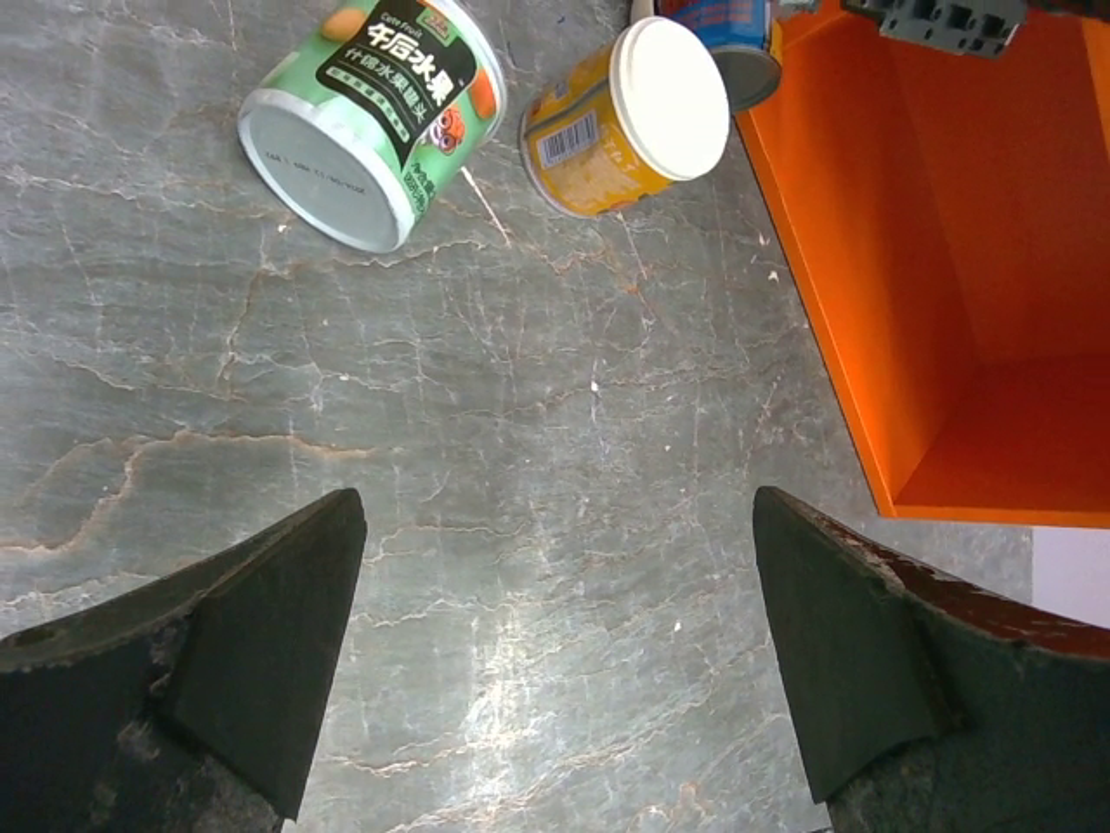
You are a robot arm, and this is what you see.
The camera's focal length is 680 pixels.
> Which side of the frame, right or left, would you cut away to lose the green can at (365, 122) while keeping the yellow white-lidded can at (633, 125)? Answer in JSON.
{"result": "left"}
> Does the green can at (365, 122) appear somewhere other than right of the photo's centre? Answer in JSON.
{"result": "yes"}
